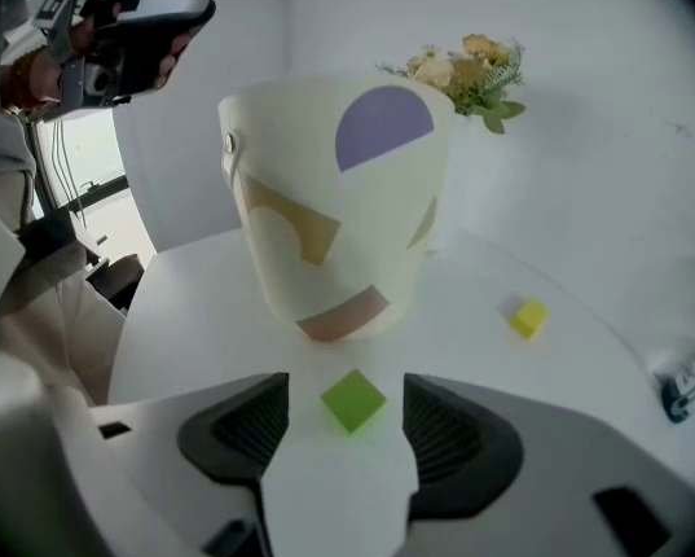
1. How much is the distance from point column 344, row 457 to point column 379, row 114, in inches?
7.6 in
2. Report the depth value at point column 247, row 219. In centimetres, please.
11.6 cm
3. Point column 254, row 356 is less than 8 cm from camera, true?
No
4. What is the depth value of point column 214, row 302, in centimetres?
20.5 cm
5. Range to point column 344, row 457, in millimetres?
102 mm
